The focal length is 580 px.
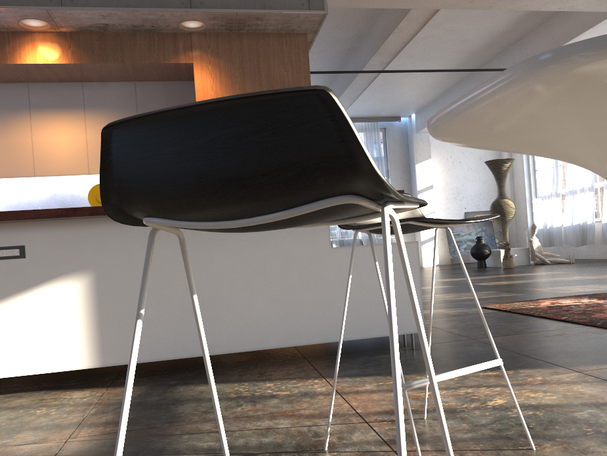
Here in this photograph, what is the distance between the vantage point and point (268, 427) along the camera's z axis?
217 centimetres

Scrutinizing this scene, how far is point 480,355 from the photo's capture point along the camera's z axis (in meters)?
3.17

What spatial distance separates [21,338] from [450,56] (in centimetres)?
924

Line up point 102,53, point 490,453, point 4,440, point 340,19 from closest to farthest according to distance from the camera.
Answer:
point 490,453, point 4,440, point 102,53, point 340,19

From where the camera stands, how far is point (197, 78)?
5.42 metres

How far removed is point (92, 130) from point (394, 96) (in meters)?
8.66

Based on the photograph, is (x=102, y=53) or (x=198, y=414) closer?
(x=198, y=414)

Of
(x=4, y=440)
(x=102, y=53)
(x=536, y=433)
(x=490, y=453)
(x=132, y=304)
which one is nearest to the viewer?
(x=490, y=453)

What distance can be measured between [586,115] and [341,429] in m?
1.43

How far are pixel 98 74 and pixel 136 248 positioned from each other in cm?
301

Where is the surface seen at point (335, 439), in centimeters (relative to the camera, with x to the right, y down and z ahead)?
(11, 72, 196)

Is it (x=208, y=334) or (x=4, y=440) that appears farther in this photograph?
(x=208, y=334)

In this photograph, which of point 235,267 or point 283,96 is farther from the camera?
point 235,267

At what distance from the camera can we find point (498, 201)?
12.6 m

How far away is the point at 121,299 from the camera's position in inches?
126

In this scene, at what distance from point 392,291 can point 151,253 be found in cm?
36

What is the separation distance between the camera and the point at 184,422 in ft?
7.67

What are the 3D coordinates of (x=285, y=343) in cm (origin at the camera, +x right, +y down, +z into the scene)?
(-10, 66, 332)

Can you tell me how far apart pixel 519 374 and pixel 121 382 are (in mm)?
2105

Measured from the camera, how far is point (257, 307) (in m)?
3.30

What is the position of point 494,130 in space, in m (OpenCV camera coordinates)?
(0.41, -0.21, 1.24)

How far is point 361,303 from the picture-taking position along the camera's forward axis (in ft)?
11.2

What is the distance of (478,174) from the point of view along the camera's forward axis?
51.8 feet
